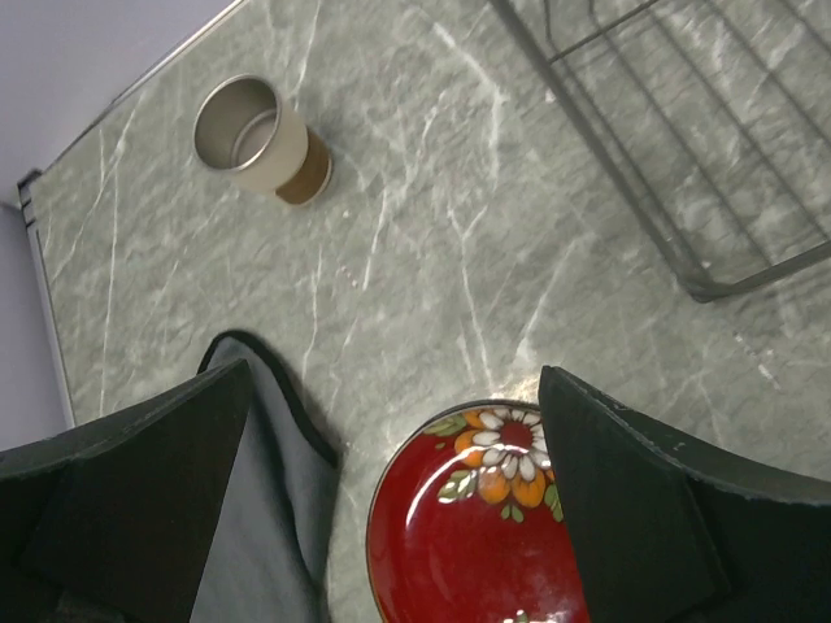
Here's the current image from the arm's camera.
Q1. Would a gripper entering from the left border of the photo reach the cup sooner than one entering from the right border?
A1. yes

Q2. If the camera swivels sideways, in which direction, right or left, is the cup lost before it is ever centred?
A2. right

